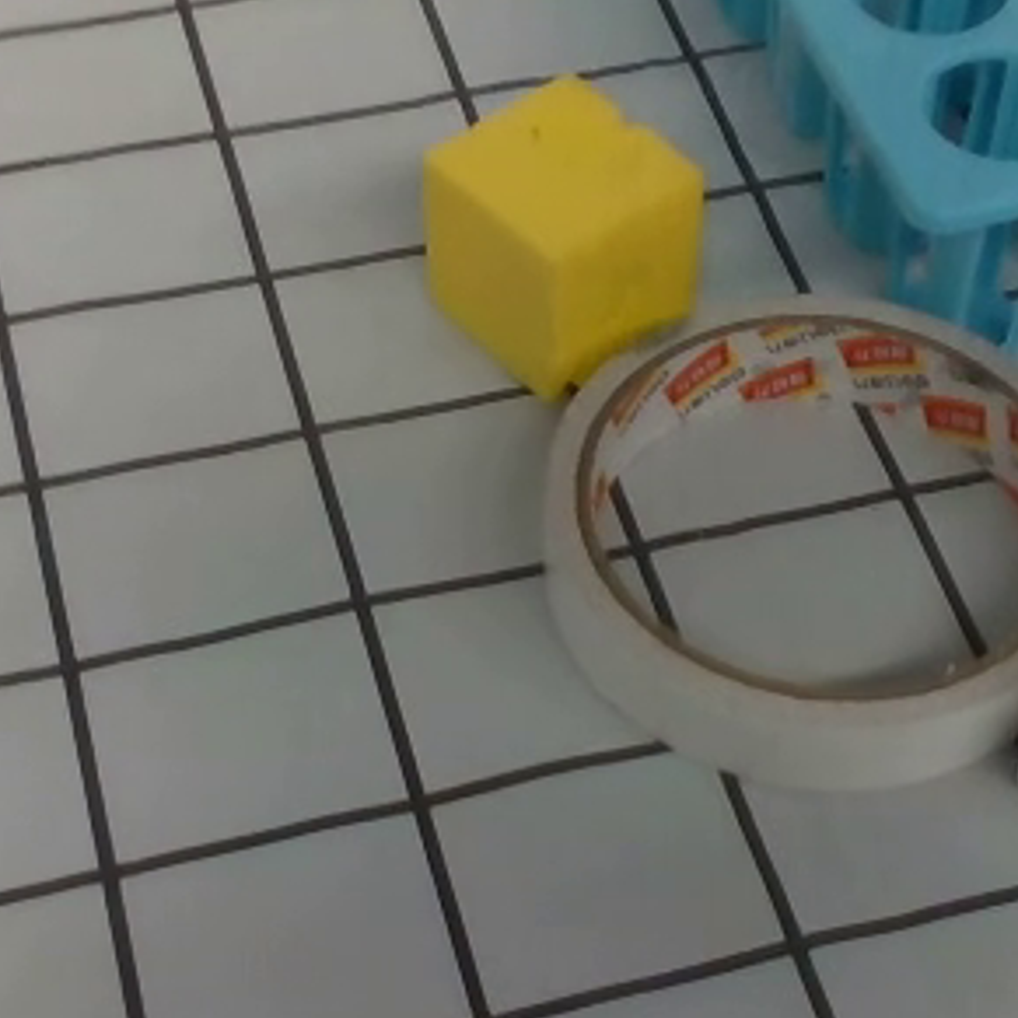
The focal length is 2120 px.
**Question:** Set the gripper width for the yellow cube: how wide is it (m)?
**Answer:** 0.053 m.

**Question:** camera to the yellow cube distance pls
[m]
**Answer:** 0.372 m.

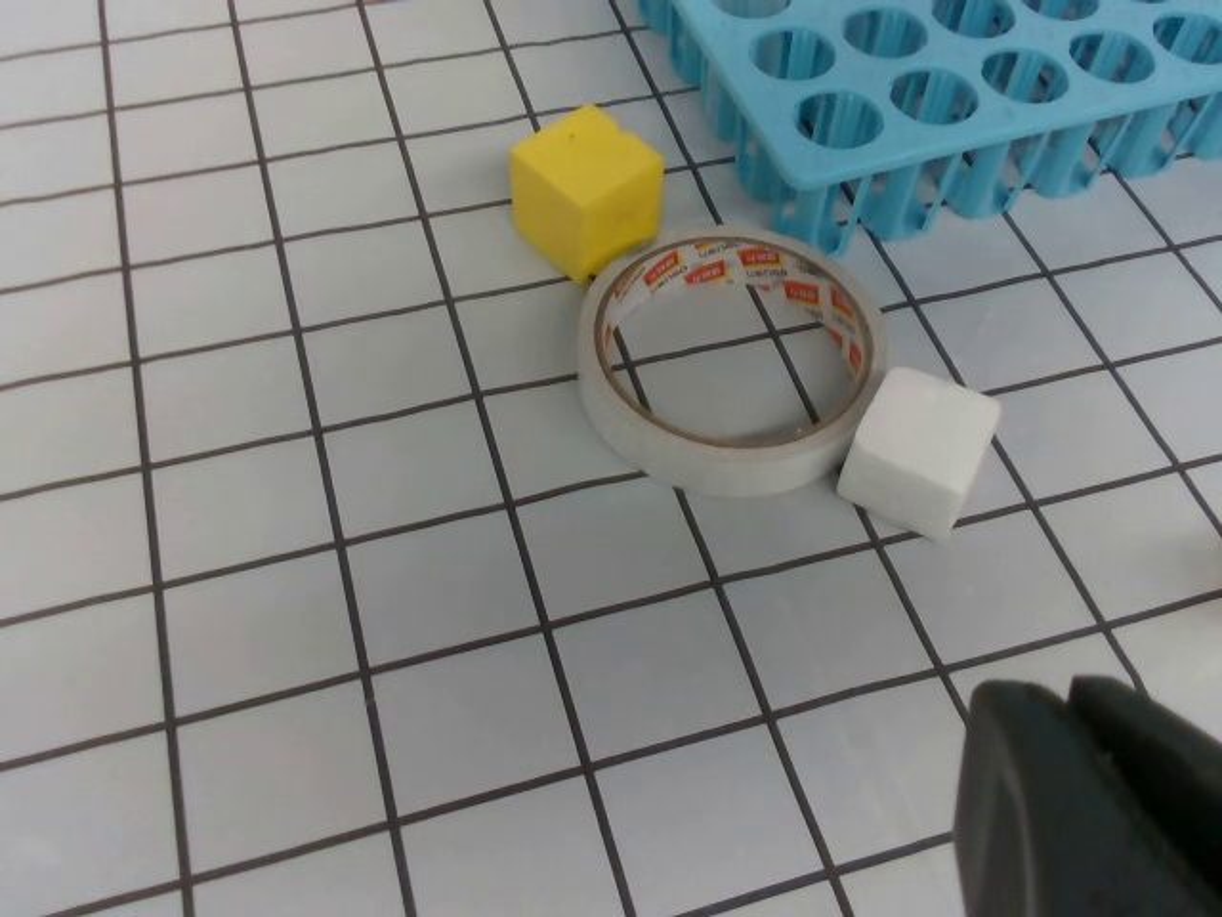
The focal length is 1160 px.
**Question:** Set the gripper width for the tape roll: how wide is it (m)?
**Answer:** 0.093 m.

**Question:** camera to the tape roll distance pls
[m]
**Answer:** 0.387 m.

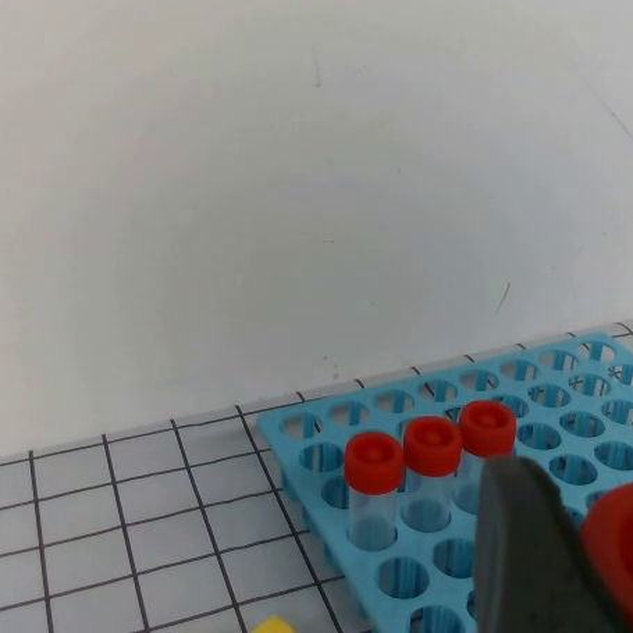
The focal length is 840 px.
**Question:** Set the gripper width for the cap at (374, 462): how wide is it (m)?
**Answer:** 0.030 m.

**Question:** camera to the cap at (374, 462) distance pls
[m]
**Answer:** 0.434 m.

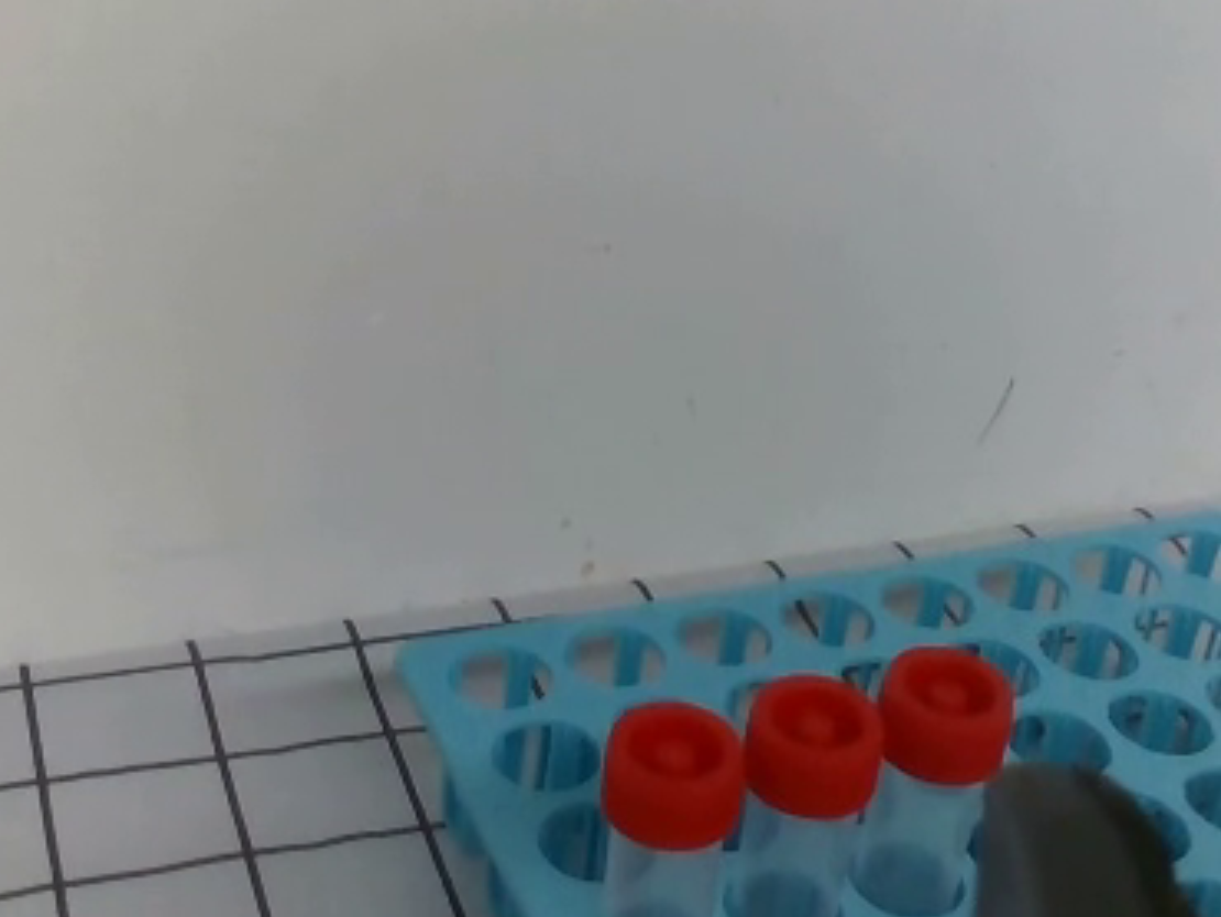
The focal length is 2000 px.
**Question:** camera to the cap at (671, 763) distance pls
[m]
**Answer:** 0.436 m.

